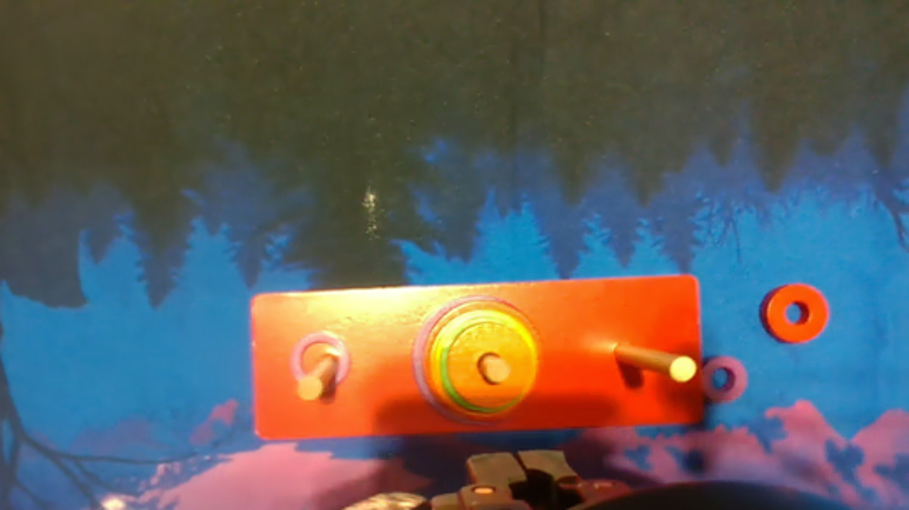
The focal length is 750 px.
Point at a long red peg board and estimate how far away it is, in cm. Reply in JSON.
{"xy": [639, 310], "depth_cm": 30.4}
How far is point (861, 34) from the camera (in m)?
0.312
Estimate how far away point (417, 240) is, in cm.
31.3
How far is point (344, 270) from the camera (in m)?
0.313
